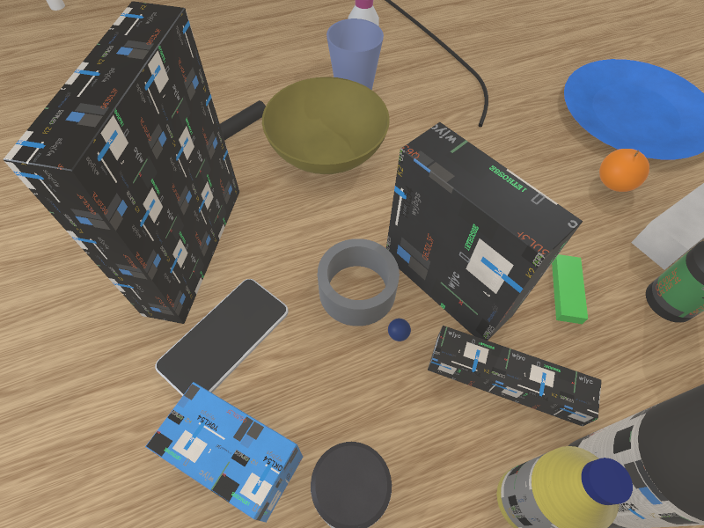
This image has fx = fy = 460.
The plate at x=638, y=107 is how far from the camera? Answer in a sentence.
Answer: The depth of the plate at x=638, y=107 is 78.6cm.
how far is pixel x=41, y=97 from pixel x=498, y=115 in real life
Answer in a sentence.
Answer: A string stretched from pixel x=498, y=115 to pixel x=41, y=97 would measure 78.4cm.
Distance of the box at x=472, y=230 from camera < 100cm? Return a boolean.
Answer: True
